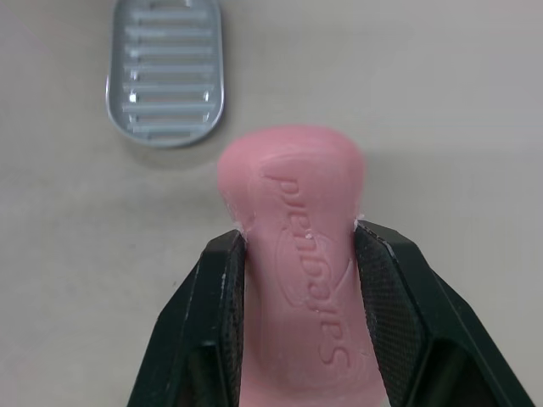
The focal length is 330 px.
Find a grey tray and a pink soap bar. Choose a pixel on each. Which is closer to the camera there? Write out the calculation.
Grey tray: at (165, 93), depth: about 16.7 cm
Pink soap bar: at (291, 180), depth: about 8.7 cm
Depths: 8.7 < 16.7
Closer: pink soap bar
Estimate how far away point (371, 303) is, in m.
0.08
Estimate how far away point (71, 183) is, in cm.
15.0
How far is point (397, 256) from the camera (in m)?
0.07
